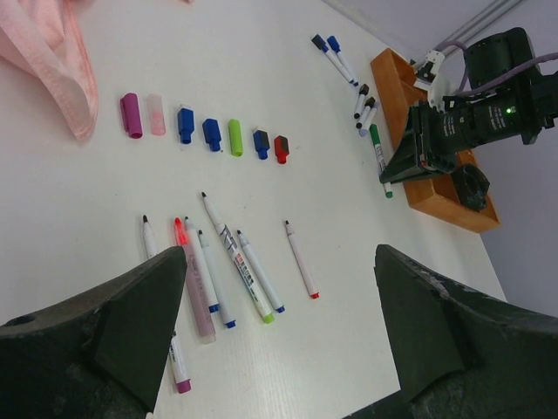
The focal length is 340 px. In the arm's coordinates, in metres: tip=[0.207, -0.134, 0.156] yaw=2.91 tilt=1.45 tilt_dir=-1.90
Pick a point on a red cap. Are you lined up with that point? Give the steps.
Red cap: at (282, 143)
Going straight down, the gripper lands at: (154, 317)
Error right in the image ≈ 0.107 m
Error up in the image ≈ 0.215 m
Image right, in the arm's axes = (cos(yaw), sin(yaw)) = (cos(2.91), sin(2.91)) = (-0.973, 0.230)
Image up, in the arm's axes = (-sin(yaw), cos(yaw)) = (-0.230, -0.973)
Move = error right × image right + error up × image up = 0.107 × (-0.973, 0.230) + 0.215 × (-0.230, -0.973) = (-0.154, -0.185) m
New position = tip + move = (0.207, -0.134) + (-0.154, -0.185) = (0.053, -0.319) m
Distance to move = √((-0.154)² + (-0.185)²) = 0.241 m
Lined up (within 0.02 m)? 0.241 ≥ 0.02, so no
